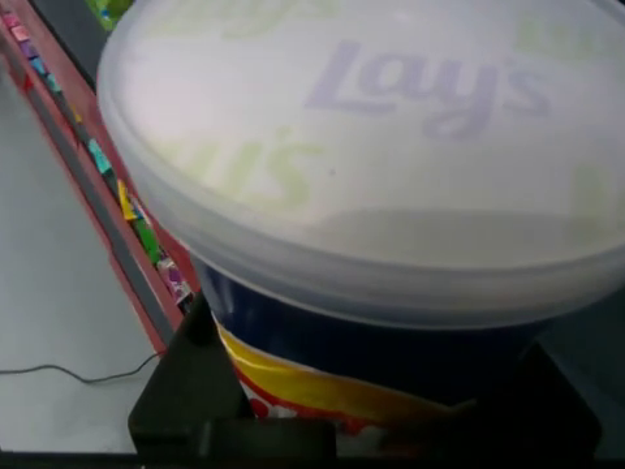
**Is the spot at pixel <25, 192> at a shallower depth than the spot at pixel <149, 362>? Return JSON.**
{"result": false}

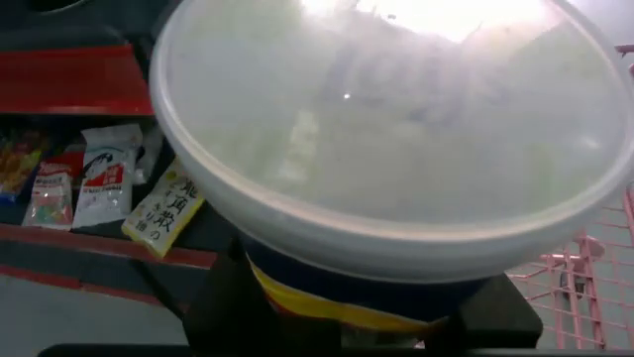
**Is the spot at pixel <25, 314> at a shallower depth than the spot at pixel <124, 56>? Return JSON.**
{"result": false}

